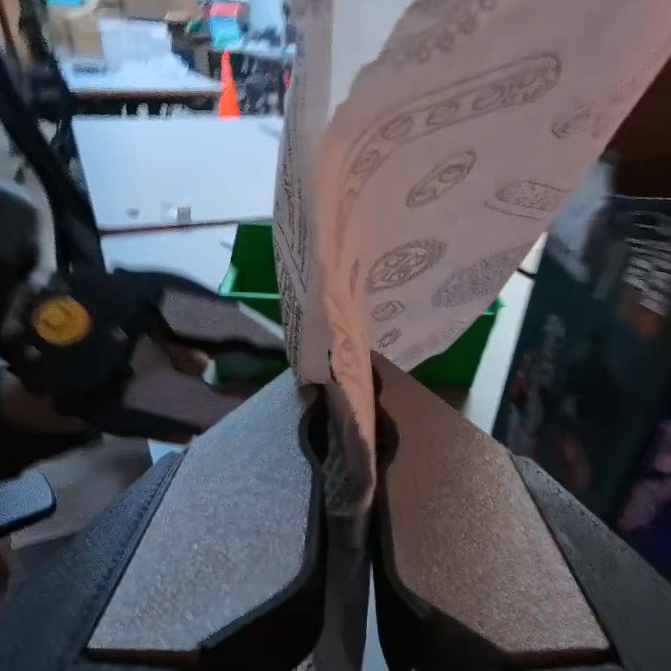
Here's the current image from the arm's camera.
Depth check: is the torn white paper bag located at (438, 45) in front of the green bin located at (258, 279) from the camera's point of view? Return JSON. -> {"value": true}
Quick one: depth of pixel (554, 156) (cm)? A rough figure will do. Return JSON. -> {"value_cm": 10}
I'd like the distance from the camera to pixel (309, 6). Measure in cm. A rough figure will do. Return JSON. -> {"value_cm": 7}
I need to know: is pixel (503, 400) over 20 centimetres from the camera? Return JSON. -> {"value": true}
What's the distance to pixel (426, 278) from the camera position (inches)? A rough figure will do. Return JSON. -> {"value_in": 5}
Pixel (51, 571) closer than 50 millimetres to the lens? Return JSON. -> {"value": false}
